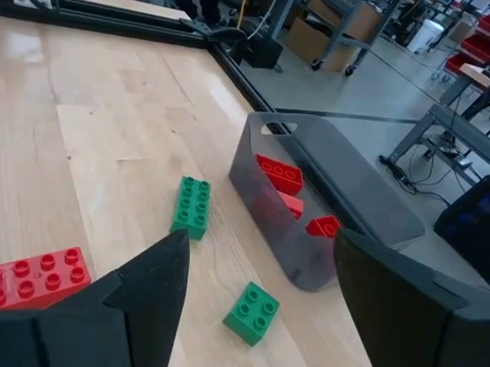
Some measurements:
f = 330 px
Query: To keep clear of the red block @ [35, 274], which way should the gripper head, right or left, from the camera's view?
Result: right
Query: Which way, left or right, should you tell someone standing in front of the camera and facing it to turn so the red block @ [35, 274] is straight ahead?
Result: right
